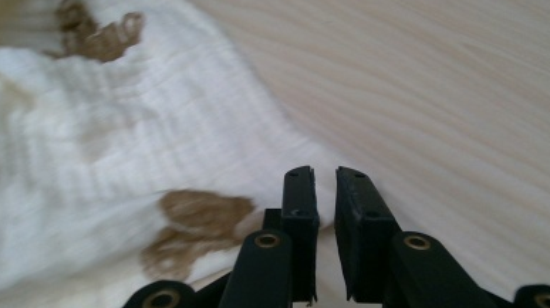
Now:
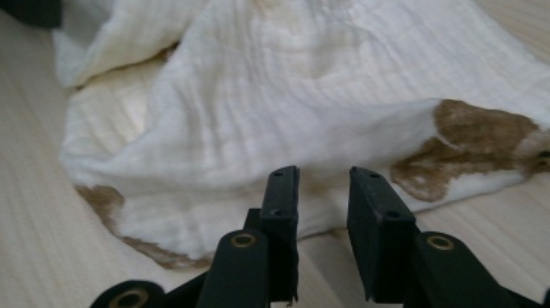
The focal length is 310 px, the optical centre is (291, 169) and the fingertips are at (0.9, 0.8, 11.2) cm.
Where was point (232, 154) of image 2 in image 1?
out of view
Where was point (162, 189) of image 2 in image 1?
out of view
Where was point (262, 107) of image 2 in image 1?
out of view
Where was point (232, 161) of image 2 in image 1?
out of view
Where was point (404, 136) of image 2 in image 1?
[132, 232]
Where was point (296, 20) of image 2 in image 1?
[57, 111]
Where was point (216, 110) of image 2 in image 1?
out of view
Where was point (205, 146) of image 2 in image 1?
out of view
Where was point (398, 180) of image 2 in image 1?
[149, 265]
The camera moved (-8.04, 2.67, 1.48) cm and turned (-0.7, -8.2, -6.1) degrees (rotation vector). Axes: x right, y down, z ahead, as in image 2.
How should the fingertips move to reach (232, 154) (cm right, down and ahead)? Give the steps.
Same point in image 1: out of view, so can't triangulate
Estimated depth ≈ 10.3 cm
Right of the camera = (x - centre x) · depth / focal length = (232 - 291) · 10.3 / 310 = -2.0 cm
Down from the camera = (y - centre y) · depth / focal length = (154 - 169) · 10.3 / 310 = -0.5 cm
From the fingertips = (right, down, depth) - fingertips = (-2.0, -0.5, 10.3) - (0.9, 0.8, 11.2) = (-2.9, -1.3, -0.9) cm
Between the fingers? maybe
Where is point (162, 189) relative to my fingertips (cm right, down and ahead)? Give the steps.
Same point in image 1: out of view, so can't triangulate
Estimated depth ≈ 10.5 cm
Right of the camera = (x - centre x) · depth / focal length = (162 - 291) · 10.5 / 310 = -4.4 cm
Down from the camera = (y - centre y) · depth / focal length = (189 - 169) · 10.5 / 310 = 0.7 cm
From the fingertips = (right, down, depth) - fingertips = (-4.4, 0.7, 10.5) - (0.9, 0.8, 11.2) = (-5.3, -0.1, -0.7) cm
Between the fingers? no
